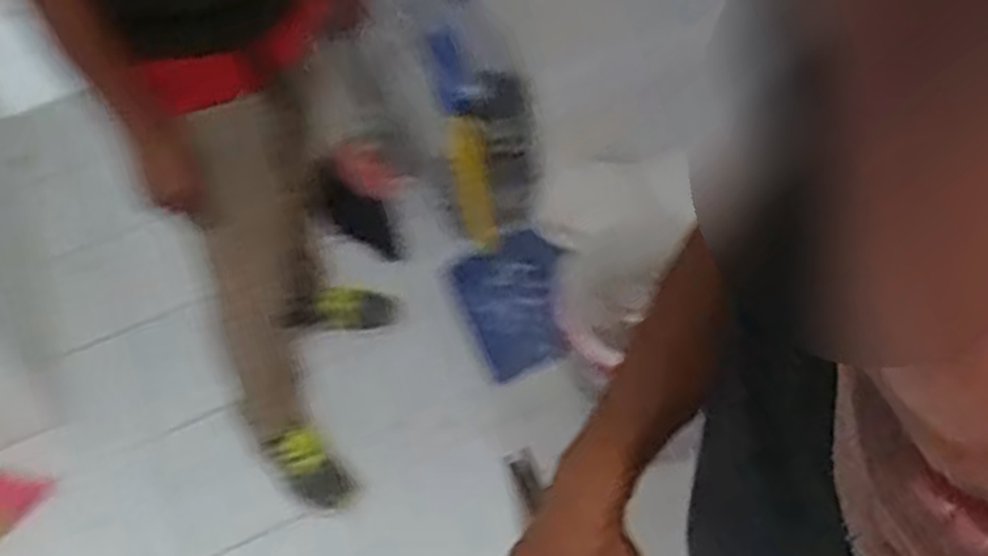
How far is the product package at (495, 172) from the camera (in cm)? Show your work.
Opposite edges: (485, 70), (495, 248)
Physical span: about 35.8 cm
Span in the image = sqrt((495 - 485)^2 + (248 - 70)^2) = 178 px
Focal length: about 920 px
Distance from the camera = focal length * physical span / span in the image = 920 * 35.8 / 178 = 185.0 cm
